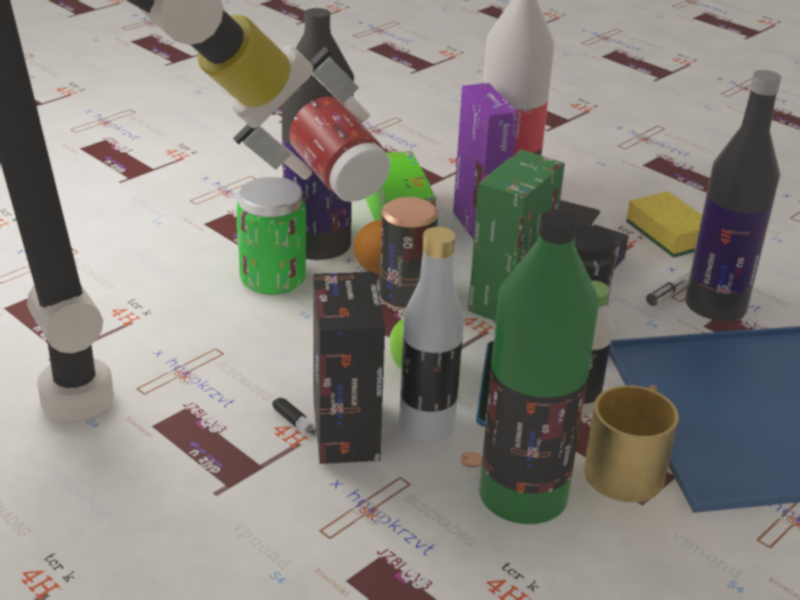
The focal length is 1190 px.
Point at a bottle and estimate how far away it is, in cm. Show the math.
Location: (538, 377)
Edges: (492, 362), (587, 372)
Size in pixels = √((587 − 492)² + (372 − 362)²) = 96 px
Actual size ≈ 8.4 cm
Depth = focal length × actual size / size in pixels = 1190 × 8.4 / 96 = 104.1 cm
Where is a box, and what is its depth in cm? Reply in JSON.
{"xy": [480, 145], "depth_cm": 149.8}
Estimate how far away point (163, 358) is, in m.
1.335
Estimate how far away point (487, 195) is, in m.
1.339
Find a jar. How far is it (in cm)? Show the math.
Location: (271, 235)
Edges: (269, 177), (274, 294)
Size in pixels = √((274 − 269)² + (294 − 177)²) = 117 px
Actual size ≈ 14.0 cm
Depth = focal length × actual size / size in pixels = 1190 × 14.0 / 117 = 142.4 cm
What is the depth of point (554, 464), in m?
1.102
